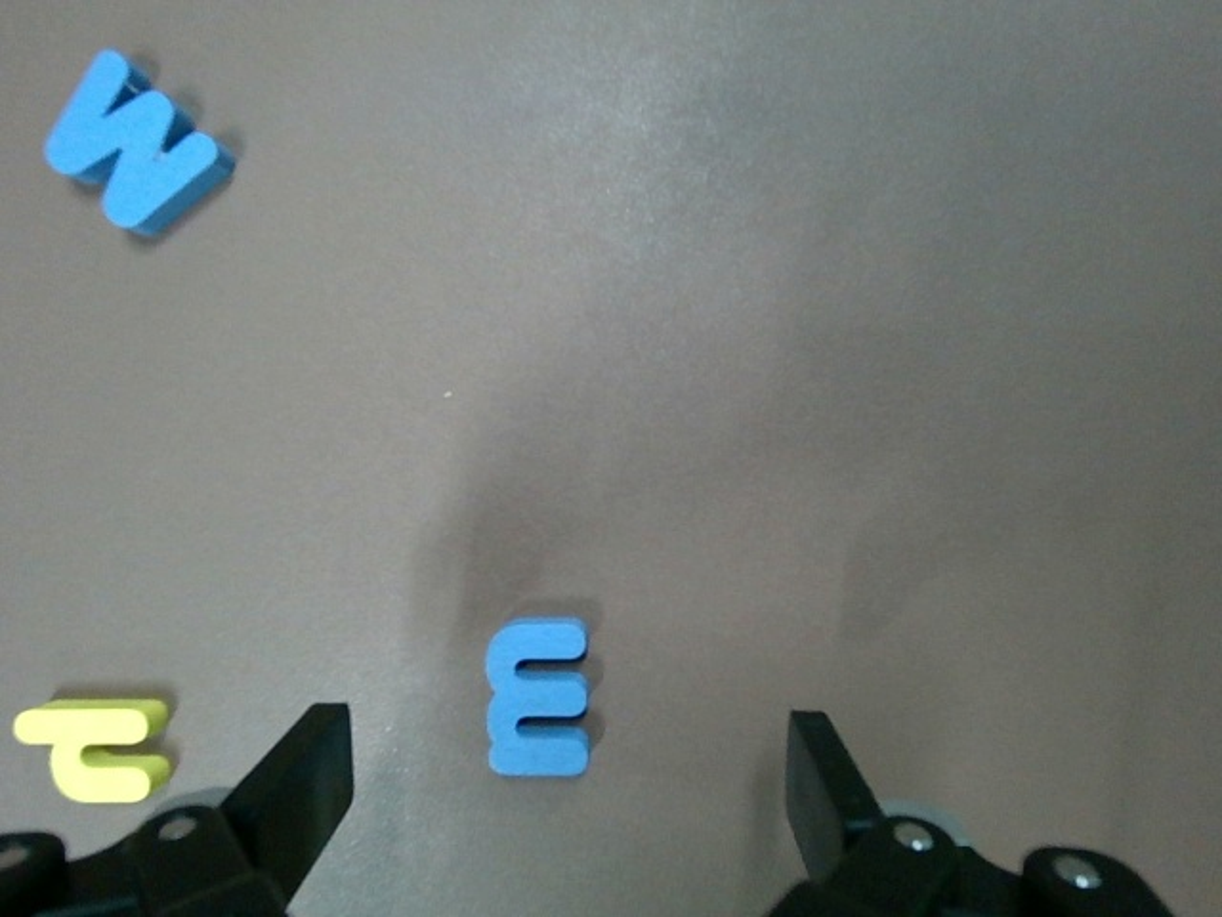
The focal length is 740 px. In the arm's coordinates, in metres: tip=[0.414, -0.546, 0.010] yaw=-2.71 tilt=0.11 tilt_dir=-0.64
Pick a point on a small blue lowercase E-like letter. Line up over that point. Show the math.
Small blue lowercase E-like letter: at (537, 700)
Where the gripper would land: (575, 729)
Gap right in the picture: about -0.009 m
Gap up in the picture: about 0.007 m
Picture right, in the arm's axes = (cos(yaw), sin(yaw)) = (cos(-2.71), sin(-2.71)) = (-0.908, -0.418)
Picture up, in the arm's axes = (-sin(yaw), cos(yaw)) = (0.418, -0.908)
Move = gap right * picture right + gap up * picture up = -0.009 * (-0.908, -0.418) + 0.007 * (0.418, -0.908) = (0.011, -0.003) m
Target = tip + move = (0.414, -0.546) + (0.011, -0.003) = (0.425, -0.549) m
Length of the move = sqrt(0.011^2 + (-0.003)^2) = 0.011 m
Already lined up (within 0.02 m)? 0.011 < 0.02, so yes
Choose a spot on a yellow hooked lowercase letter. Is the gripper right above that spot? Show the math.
Yellow hooked lowercase letter: at (98, 746)
Where the gripper would land: (575, 729)
Gap right in the picture: about -0.122 m
Gap up in the picture: about -0.007 m
Picture right, in the arm's axes = (cos(yaw), sin(yaw)) = (cos(-2.71), sin(-2.71)) = (-0.908, -0.418)
Picture up, in the arm's axes = (-sin(yaw), cos(yaw)) = (0.418, -0.908)
Move = gap right * picture right + gap up * picture up = -0.122 * (-0.908, -0.418) + (-0.007) * (0.418, -0.908) = (0.108, 0.057) m
Target = tip + move = (0.414, -0.546) + (0.108, 0.057) = (0.522, -0.489) m
Length of the move = sqrt(0.108^2 + 0.057^2) = 0.122 m
Lined up (within 0.02 m)? 0.122 >= 0.02, so no
